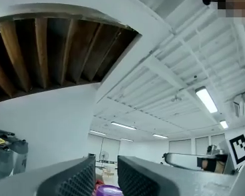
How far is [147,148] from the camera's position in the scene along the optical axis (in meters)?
6.530

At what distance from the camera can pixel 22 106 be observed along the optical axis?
1111mm

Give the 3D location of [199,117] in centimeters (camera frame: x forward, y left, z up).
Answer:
(326.9, -282.4, -65.6)

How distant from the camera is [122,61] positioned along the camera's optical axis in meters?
1.422

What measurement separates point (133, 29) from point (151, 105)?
231.8 centimetres

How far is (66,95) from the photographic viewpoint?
5.276 feet

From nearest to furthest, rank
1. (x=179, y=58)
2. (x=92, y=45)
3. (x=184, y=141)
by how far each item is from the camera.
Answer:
(x=92, y=45)
(x=179, y=58)
(x=184, y=141)

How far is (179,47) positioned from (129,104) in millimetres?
2092

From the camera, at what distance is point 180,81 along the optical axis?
1.843 metres

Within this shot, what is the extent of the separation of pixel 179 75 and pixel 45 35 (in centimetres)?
215.3

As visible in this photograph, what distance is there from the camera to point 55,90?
1.515 meters

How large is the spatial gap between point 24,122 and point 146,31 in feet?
6.574

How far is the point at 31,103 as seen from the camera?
120.2cm

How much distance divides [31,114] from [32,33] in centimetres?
118.0

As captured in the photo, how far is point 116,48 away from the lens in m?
1.423

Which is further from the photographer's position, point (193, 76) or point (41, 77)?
point (193, 76)

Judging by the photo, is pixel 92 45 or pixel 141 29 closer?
pixel 141 29

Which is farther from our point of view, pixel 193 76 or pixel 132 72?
pixel 193 76

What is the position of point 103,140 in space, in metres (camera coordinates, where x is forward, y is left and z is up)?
(6.543, 1.310, -2.956)

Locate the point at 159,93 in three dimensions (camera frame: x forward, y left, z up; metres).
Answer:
(2.462, -0.920, 0.114)

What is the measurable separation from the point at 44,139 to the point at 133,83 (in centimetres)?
200.4

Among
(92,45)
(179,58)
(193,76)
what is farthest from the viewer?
(193,76)

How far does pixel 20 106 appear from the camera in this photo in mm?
1089
